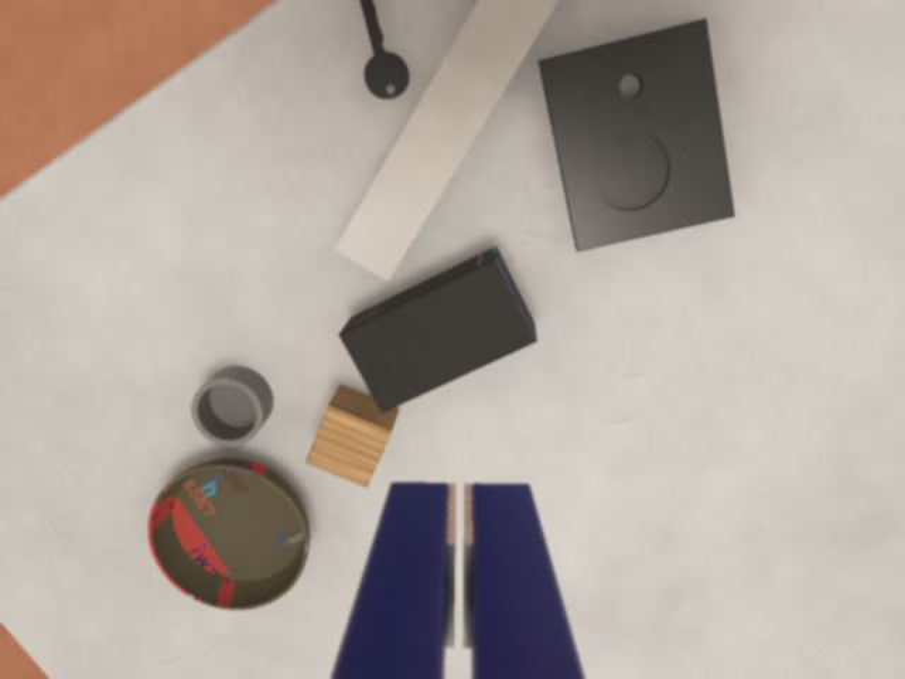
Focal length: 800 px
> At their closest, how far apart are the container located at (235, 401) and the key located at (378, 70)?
141 mm.
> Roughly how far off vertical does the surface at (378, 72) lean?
90 deg.
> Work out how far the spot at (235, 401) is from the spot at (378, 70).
169 mm.
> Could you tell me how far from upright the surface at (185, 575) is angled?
13 deg.
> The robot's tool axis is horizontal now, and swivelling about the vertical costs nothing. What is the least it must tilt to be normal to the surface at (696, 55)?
90 deg.
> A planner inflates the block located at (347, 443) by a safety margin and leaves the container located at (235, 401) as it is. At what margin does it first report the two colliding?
26 mm.
